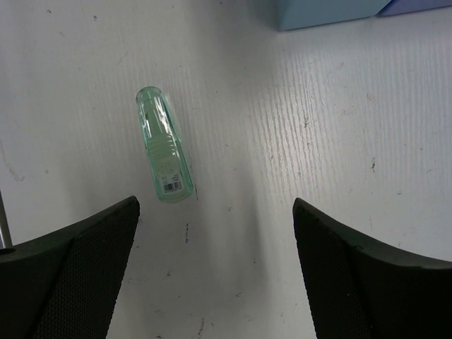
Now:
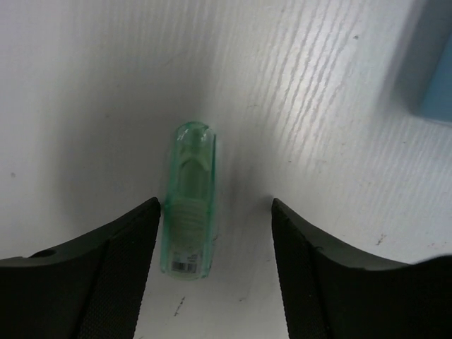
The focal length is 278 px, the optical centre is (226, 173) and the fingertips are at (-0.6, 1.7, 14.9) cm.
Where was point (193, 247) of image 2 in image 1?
[173, 169]
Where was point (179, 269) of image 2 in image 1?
[170, 189]
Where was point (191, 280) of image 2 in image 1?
[183, 199]
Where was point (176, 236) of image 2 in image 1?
[158, 165]
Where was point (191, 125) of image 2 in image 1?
[144, 88]
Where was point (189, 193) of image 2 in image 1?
[156, 132]
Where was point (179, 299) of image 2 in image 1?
[184, 225]
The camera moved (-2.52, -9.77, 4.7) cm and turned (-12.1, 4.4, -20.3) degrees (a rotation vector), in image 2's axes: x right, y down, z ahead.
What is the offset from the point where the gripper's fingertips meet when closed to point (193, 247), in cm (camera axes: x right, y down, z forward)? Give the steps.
In image 1: (173, 169)
Lens distortion: small
With the camera's turn undone = (173, 169) rotated by (12.1, -4.4, 20.3) degrees = (164, 87)
Shift in y = 87 − 247 = -160 px
Pixels from centre = 87 − 173 = -86 px
Depth = (focal length × move down − pixels from centre × move ahead) / shift = (278 × (-9.77) − (-86) × 4.7) / (-160) = (-2716.06 − (-404.2)) / (-160) = -2311.86 / (-160) = 14.4 cm
Right of the camera = (x − centre x) × depth / focal length = (193 − 226) × 14.4 / 278 = -1.7 cm
Down from the camera = (y − centre y) × depth / focal length = (247 − 173) × 14.4 / 278 = 3.8 cm
From the fingertips = (right, down, depth) − fingertips = (-1.7, 3.8, 14.4) − (-0.6, 1.7, 14.9) = (-1.1, 2.1, -0.5) cm
Would the fingertips close on that exact spot? maybe
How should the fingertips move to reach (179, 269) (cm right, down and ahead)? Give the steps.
In image 1: (170, 189)
Lens distortion: small
With the camera's turn undone = (170, 189) rotated by (12.1, -4.4, 20.3) degrees = (155, 106)
Shift in y = 106 − 269 = -163 px
Pixels from centre = 106 − 173 = -67 px
Depth = (focal length × move down − pixels from centre × move ahead) / shift = (278 × (-9.77) − (-67) × 4.7) / (-163) = (-2716.06 − (-314.9)) / (-163) = -2401.16 / (-163) = 14.7 cm
Right of the camera = (x − centre x) × depth / focal length = (179 − 226) × 14.7 / 278 = -2.5 cm
Down from the camera = (y − centre y) × depth / focal length = (269 − 173) × 14.7 / 278 = 5.1 cm
From the fingertips = (right, down, depth) − fingertips = (-2.5, 5.1, 14.7) − (-0.6, 1.7, 14.9) = (-1.9, 3.4, -0.2) cm
Would the fingertips close on that exact spot? no
